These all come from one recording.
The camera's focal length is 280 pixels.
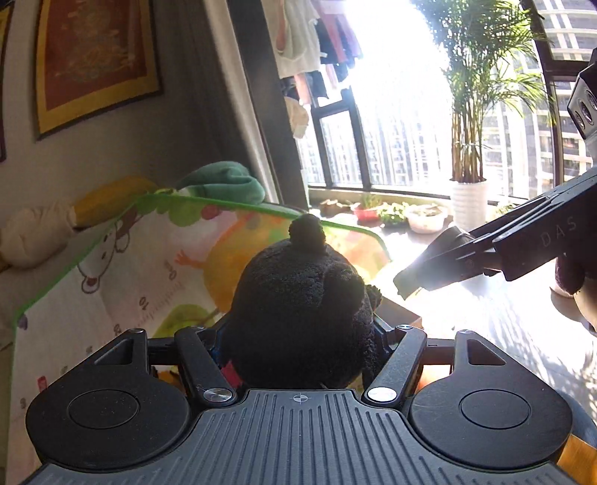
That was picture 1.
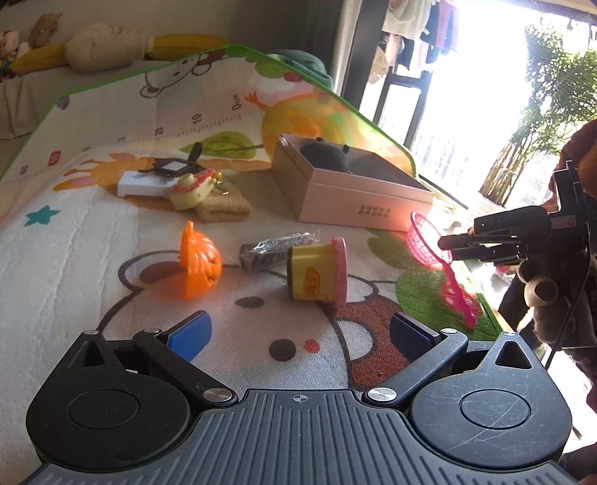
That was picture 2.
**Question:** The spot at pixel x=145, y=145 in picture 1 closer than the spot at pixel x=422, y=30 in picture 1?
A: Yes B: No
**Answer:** A

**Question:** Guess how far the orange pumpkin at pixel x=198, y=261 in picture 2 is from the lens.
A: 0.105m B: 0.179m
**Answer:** B

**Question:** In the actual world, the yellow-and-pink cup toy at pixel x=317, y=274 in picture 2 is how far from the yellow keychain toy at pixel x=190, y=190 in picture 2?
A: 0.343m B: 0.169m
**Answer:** B

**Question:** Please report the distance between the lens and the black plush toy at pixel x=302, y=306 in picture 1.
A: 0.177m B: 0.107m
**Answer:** B

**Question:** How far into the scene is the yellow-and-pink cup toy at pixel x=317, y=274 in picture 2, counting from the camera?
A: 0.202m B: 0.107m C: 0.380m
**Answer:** A

